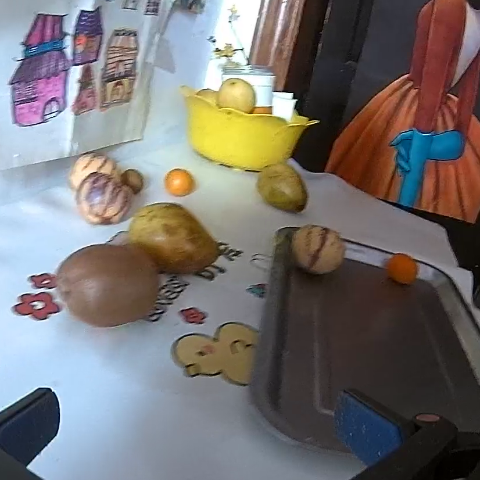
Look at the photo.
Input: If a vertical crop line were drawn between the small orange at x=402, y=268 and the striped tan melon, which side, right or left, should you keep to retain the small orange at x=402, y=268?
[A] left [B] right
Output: [B]
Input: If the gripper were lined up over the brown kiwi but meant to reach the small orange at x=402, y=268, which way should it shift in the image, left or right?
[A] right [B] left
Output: [A]
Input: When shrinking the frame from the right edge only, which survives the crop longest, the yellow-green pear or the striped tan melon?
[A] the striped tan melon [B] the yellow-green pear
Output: [B]
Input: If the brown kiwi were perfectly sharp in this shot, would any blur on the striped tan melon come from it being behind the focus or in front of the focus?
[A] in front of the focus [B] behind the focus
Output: [B]
